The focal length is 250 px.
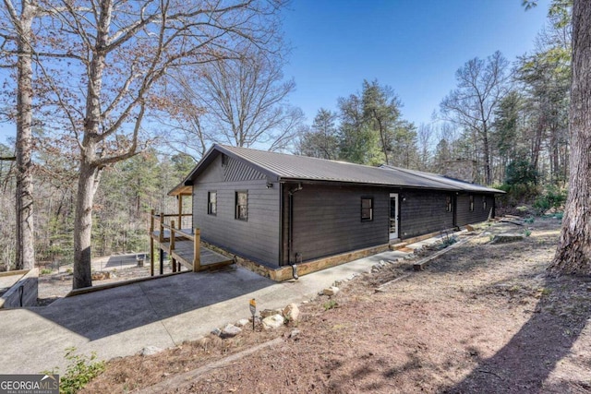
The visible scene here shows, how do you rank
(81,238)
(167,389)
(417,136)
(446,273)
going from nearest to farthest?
(167,389) → (446,273) → (81,238) → (417,136)

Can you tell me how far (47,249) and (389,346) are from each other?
26.6 meters

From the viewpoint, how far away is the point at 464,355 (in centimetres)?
241

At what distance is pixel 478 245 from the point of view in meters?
7.61

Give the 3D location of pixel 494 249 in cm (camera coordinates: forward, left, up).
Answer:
(684, -550, -145)

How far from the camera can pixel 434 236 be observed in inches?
425

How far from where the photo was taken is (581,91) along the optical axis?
14.1 feet

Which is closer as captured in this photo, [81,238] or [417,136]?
[81,238]

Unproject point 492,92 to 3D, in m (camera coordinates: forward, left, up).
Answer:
(22.91, -18.24, 9.65)

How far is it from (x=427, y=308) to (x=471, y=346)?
0.98 metres

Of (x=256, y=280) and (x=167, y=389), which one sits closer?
(x=167, y=389)

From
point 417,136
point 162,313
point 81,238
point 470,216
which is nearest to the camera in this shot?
point 162,313

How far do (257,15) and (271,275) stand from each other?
6.81 m

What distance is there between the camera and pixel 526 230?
896 centimetres

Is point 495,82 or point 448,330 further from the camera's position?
point 495,82

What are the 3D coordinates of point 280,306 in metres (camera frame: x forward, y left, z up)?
(4.44, 0.27, -1.97)

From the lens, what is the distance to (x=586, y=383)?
1954mm

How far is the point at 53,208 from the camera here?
1986cm

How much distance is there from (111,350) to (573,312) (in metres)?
5.77

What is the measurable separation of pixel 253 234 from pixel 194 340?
3.63 metres

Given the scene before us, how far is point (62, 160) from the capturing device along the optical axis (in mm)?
7914

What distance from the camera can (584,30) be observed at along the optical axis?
14.1 ft

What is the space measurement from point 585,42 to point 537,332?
4986mm
